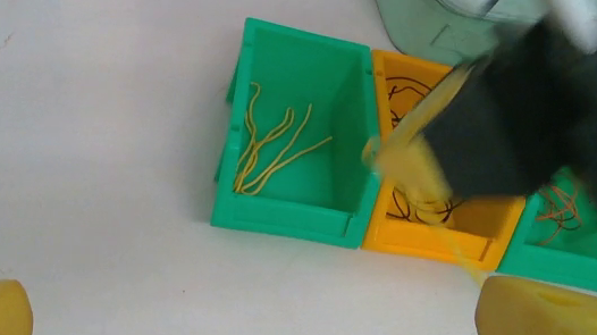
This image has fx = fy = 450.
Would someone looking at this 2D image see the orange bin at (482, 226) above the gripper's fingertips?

Yes.

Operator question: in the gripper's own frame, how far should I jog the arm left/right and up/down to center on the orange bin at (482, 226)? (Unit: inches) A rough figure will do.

Right by 8 inches, then down by 6 inches.

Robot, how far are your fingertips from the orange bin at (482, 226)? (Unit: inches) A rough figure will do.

14 inches.

